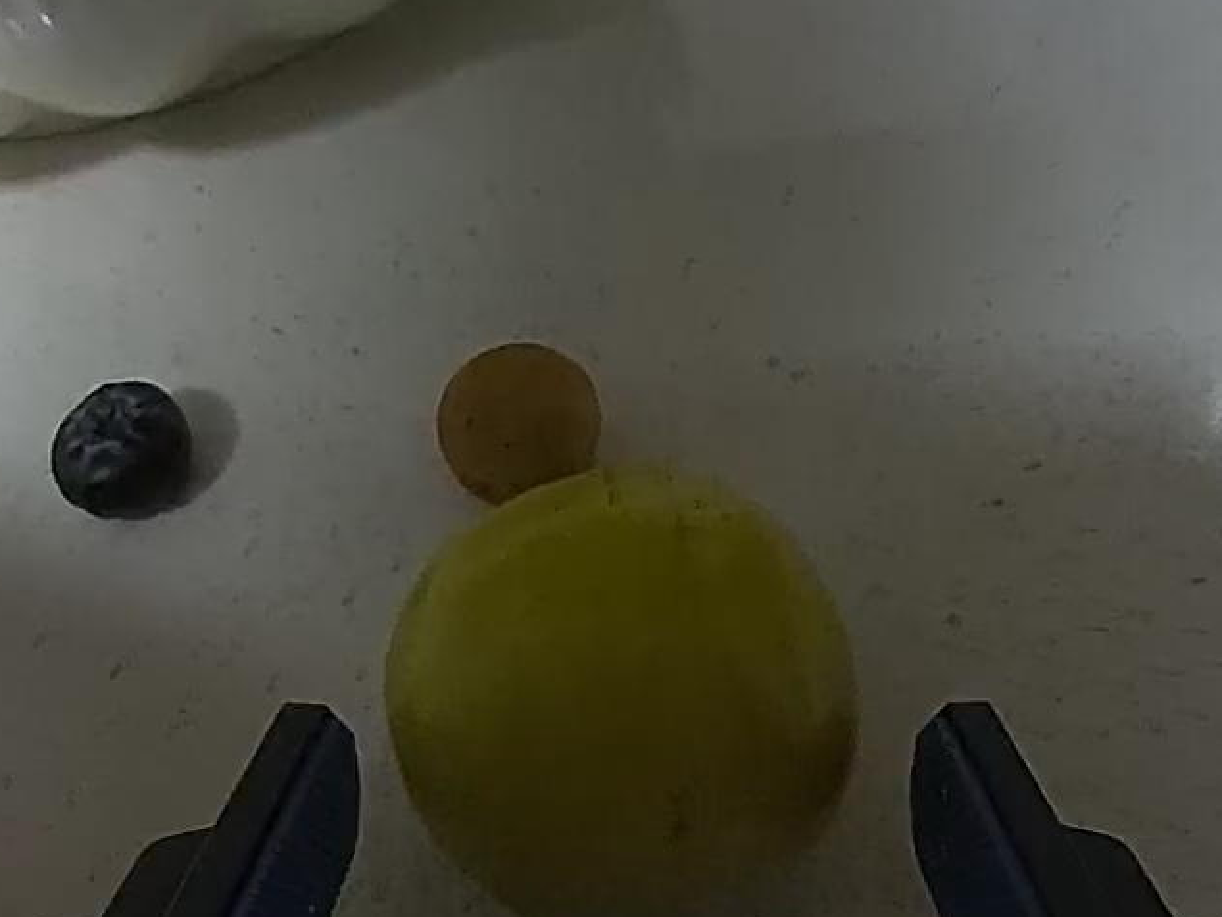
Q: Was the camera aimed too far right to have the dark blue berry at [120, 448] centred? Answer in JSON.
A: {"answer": "yes"}
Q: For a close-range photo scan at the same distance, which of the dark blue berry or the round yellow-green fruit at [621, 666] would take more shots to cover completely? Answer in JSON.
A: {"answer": "the round yellow-green fruit"}
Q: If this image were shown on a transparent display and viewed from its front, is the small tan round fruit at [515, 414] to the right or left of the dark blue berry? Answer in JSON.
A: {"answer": "right"}
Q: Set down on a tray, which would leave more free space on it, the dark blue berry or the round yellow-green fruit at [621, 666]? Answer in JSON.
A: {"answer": "the dark blue berry"}
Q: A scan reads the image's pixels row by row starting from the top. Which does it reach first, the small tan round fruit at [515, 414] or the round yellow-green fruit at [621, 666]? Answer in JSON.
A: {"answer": "the small tan round fruit"}
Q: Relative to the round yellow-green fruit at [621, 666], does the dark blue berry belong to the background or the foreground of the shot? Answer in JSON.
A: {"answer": "the background"}
